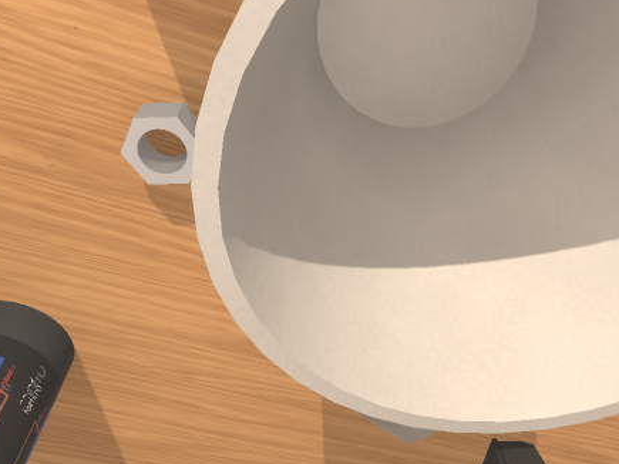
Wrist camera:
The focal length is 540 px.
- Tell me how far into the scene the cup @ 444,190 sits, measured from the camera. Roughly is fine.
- The camera is 126 millimetres from the cup @ 444,190.
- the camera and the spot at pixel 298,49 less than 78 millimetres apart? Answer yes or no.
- no
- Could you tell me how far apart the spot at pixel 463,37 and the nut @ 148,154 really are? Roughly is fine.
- Looks like 87 millimetres.
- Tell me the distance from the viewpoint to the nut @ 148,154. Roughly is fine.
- Approximately 149 millimetres.
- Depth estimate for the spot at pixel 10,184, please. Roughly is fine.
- Somewhere near 160 millimetres.
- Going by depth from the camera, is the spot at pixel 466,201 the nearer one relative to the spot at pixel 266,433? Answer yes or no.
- yes
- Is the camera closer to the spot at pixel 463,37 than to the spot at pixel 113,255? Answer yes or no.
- yes
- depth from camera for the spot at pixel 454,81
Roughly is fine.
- About 139 millimetres.
